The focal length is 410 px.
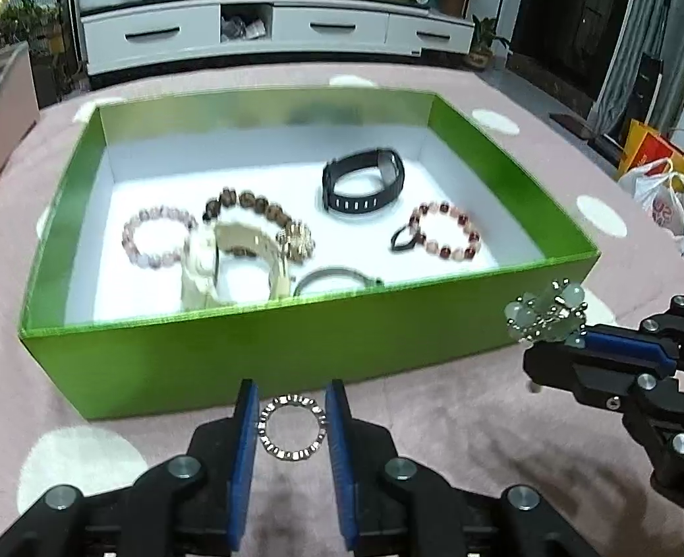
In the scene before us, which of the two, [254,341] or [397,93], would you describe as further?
[397,93]

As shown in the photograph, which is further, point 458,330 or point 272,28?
point 272,28

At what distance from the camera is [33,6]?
1078 mm

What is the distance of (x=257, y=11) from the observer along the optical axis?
62.44 inches

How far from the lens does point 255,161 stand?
31.6 centimetres

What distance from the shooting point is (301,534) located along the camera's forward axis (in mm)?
147

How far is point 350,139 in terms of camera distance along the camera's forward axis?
330 millimetres

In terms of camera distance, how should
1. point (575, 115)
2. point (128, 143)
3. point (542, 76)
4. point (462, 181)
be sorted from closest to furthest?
point (128, 143) → point (462, 181) → point (575, 115) → point (542, 76)

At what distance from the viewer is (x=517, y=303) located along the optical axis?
13.8cm

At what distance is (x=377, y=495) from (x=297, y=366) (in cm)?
9.9

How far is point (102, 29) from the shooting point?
1229 mm

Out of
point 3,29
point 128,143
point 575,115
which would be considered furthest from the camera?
point 575,115

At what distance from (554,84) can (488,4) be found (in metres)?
0.69

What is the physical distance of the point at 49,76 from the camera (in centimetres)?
114.5

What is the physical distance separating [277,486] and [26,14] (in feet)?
6.57

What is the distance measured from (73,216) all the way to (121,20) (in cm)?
166.4

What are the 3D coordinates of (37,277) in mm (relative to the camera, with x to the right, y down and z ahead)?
(-120, -1, 128)

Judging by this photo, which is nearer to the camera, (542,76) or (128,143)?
(128,143)

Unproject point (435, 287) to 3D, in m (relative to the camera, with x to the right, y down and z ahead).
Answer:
(0.037, 0.003, 0.157)

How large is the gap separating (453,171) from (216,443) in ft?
0.96

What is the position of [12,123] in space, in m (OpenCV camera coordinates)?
(-0.343, -0.172, 0.301)

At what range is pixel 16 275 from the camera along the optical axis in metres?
0.21

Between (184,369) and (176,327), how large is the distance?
0.03 meters
